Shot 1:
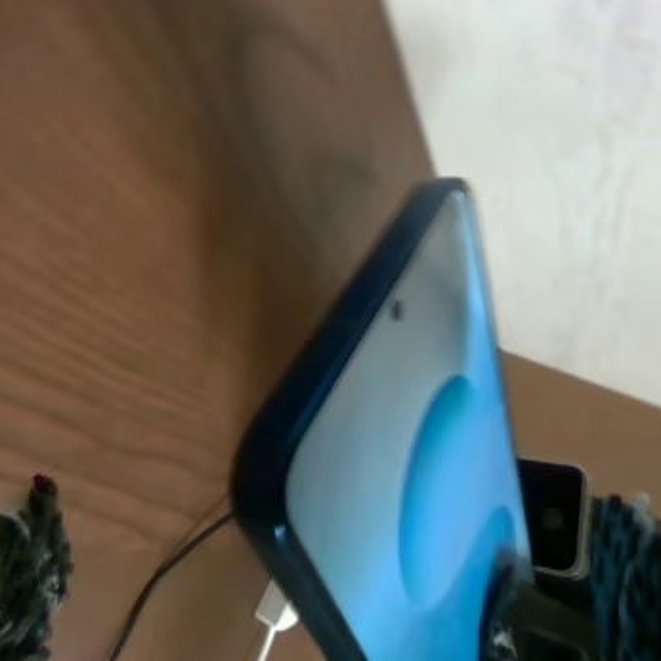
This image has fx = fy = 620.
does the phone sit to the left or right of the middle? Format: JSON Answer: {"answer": "right"}
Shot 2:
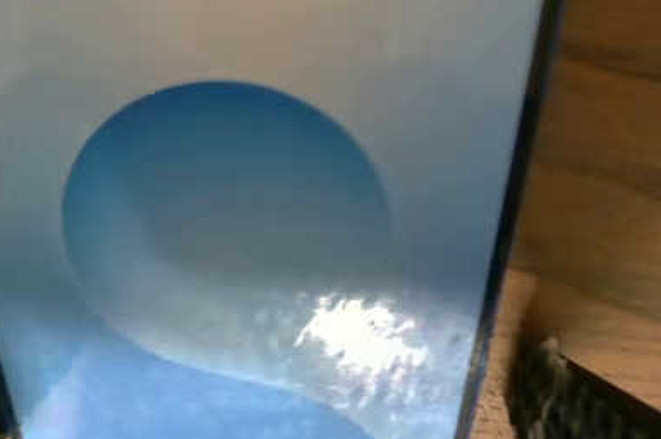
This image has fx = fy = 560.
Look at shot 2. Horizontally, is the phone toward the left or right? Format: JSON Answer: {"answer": "left"}
